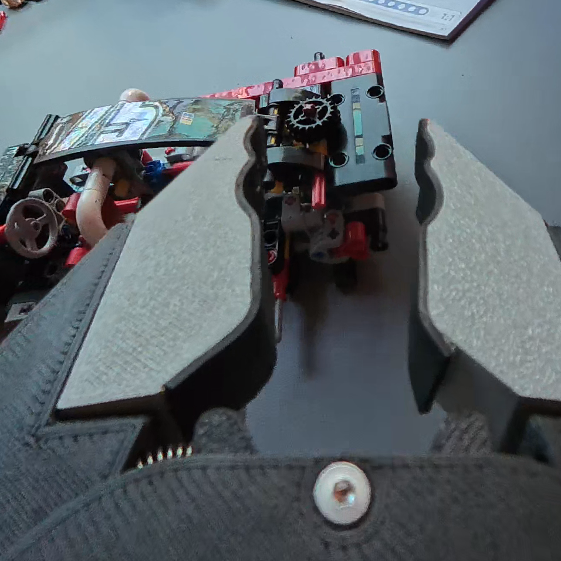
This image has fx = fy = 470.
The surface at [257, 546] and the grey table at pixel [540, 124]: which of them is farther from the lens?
The grey table at pixel [540, 124].
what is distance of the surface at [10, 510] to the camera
Approx. 6.4 cm.
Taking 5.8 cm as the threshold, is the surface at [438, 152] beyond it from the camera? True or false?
True.
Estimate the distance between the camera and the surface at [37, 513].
Approx. 6.3 cm.
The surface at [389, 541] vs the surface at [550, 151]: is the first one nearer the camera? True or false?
True.
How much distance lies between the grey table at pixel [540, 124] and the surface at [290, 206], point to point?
Approx. 12.6 cm.
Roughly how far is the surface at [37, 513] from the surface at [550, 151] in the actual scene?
Approx. 20.6 cm.
